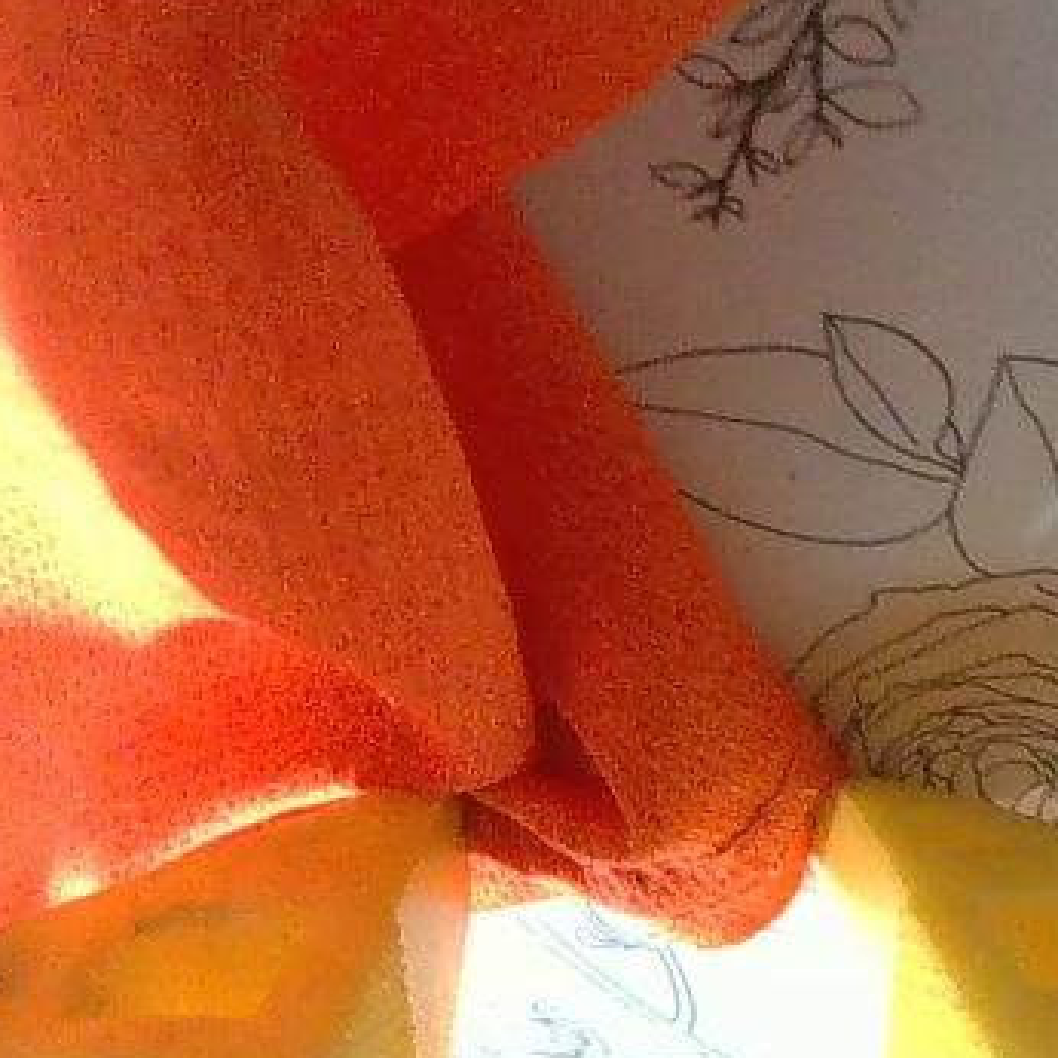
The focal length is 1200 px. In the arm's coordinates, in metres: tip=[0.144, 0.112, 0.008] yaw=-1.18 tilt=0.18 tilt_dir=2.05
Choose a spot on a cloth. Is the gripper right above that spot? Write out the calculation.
Cloth: pixel (151, 472)
Spot straight below the gripper: (648, 836)
Offset right in the picture ≈ -0.028 m
Offset up in the picture ≈ 0.037 m
Picture right, in the arm's axes = (cos(yaw), sin(yaw)) = (cos(-1.18), sin(-1.18)) = (0.381, -0.925)
Picture up, in the arm's axes = (-sin(yaw), cos(yaw)) = (0.925, 0.381)
Move = offset right * picture right + offset up * picture up = -0.028 * (0.381, -0.925) + 0.037 * (0.925, 0.381) = (0.024, 0.040) m
New position = tip + move = (0.144, 0.112) + (0.024, 0.040) = (0.168, 0.152) m
Length of the move = sqrt(0.024^2 + 0.040^2) = 0.047 m
Lined up (within 0.02 m)? 0.047 >= 0.02, so no
